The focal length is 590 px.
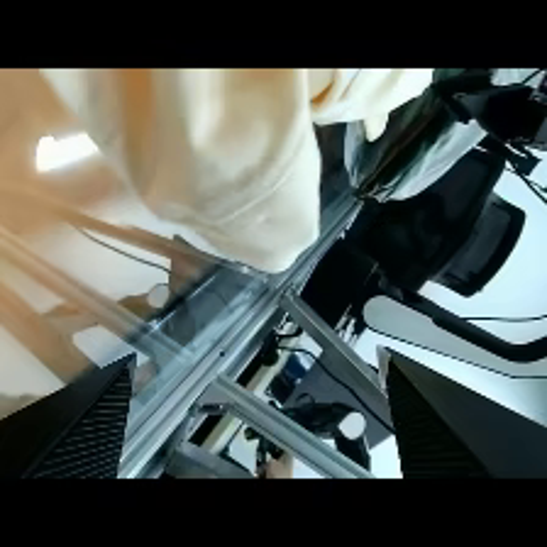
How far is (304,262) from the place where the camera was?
75.8 centimetres

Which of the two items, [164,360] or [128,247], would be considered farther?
[164,360]

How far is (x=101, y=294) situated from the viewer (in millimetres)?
368

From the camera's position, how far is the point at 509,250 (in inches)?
68.13

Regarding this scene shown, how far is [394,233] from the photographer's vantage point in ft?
5.861

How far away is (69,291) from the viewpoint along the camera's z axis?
0.338m

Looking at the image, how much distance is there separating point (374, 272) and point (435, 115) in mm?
277

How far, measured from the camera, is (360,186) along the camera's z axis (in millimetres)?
985

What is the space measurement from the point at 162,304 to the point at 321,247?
386mm

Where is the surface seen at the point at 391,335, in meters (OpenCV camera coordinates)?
(0.193, 0.075, 0.825)

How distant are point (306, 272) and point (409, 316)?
0.524 feet

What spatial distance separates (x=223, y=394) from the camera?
0.537 m

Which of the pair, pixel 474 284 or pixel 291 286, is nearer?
pixel 291 286

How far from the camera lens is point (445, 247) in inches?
68.48

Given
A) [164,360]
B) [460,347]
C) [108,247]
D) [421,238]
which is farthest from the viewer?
[421,238]

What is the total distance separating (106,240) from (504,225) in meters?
1.628

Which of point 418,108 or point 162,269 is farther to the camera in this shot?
point 418,108

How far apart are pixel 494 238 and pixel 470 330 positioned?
1064 mm

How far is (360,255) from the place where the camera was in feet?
2.754

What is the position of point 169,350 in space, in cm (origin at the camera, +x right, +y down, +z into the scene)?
(-7.5, 6.0, 51.8)

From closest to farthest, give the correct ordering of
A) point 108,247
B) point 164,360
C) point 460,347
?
point 108,247 < point 164,360 < point 460,347

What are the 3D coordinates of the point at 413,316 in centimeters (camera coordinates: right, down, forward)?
(21.6, 4.6, 79.9)

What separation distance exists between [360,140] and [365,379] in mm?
339
